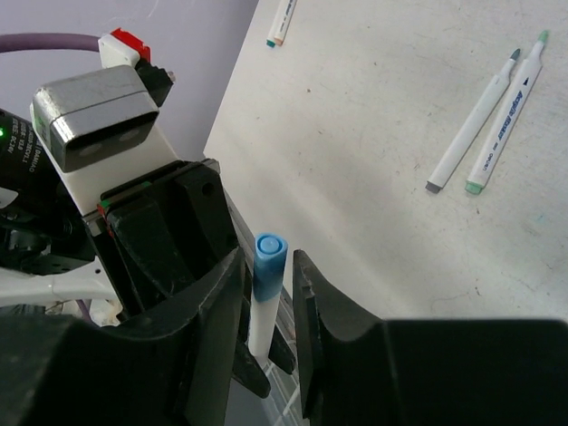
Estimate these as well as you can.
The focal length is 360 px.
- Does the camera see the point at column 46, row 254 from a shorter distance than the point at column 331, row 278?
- Yep.
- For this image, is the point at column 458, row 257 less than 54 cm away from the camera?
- Yep.
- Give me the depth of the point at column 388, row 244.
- The distance from the camera to the point at column 388, row 244 is 31.7 cm.
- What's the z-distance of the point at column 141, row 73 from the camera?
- The z-distance from the camera to the point at column 141, row 73 is 16.1 cm.
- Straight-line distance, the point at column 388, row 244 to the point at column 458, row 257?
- A string stretched from the point at column 388, row 244 to the point at column 458, row 257 would measure 6.6 cm.
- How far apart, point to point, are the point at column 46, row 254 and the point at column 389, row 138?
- The estimated distance from the point at column 389, row 138 to the point at column 46, row 254 is 30.0 cm.
